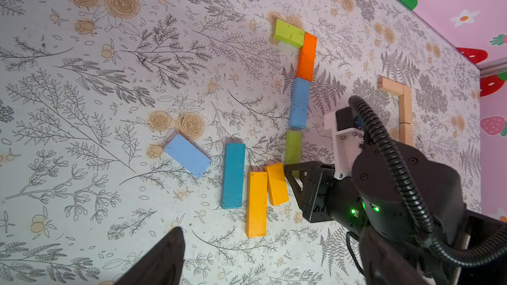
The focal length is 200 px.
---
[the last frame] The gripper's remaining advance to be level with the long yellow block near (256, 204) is 6.3 inches.
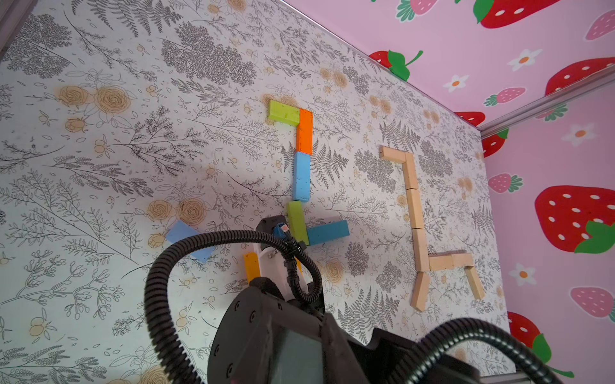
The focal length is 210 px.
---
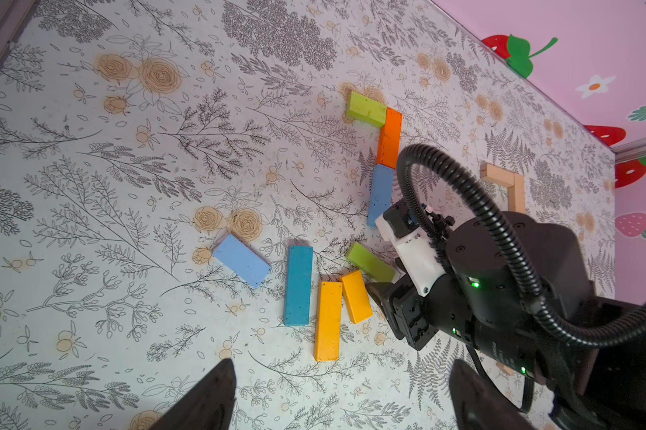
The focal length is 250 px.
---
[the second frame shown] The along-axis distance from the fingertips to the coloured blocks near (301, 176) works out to 11.8 inches.
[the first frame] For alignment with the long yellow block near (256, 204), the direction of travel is left.
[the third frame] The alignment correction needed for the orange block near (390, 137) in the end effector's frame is 2.7 inches right and 1.3 inches up.
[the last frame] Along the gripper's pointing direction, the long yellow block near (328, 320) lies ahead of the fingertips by 6.5 inches.
